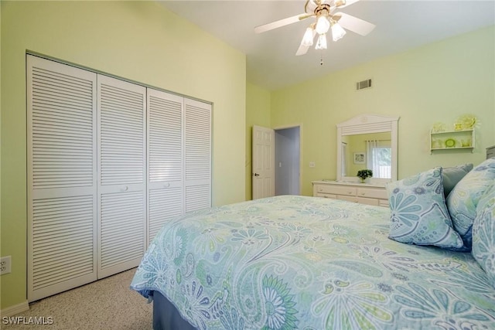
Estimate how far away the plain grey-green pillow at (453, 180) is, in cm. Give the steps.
Edges: (473, 164), (444, 196)
Actual size: about 21.8 cm
Size in pixels = sqrt((473 - 444)^2 + (196 - 164)^2) = 43 px
Focal length: about 210 px
Distance from the camera = focal length * actual size / size in pixels = 210 * 21.8 / 43 = 106.5 cm
